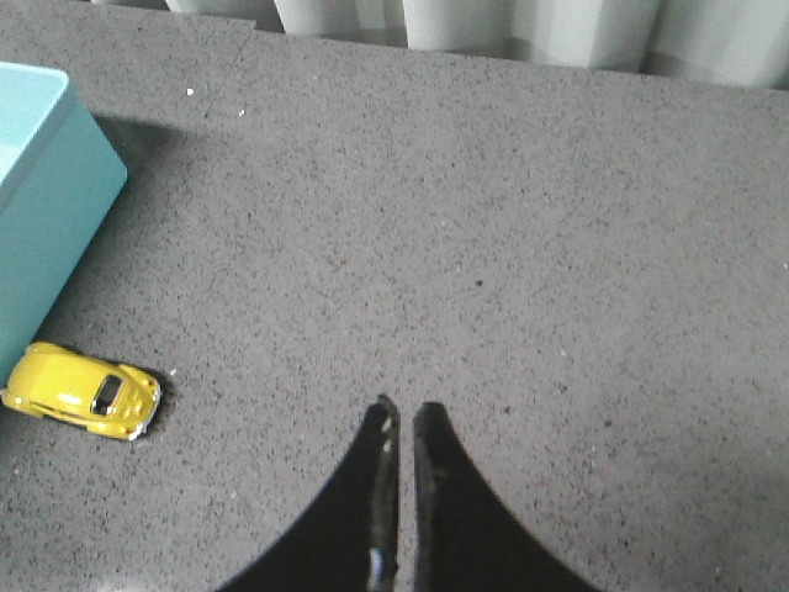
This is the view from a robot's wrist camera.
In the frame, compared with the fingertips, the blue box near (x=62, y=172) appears higher.
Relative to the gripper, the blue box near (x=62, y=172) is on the left.
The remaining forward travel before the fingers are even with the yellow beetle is 23.6 centimeters.
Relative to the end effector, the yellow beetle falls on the left.
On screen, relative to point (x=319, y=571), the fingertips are higher.
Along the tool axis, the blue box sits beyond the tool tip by 33.0 centimeters.
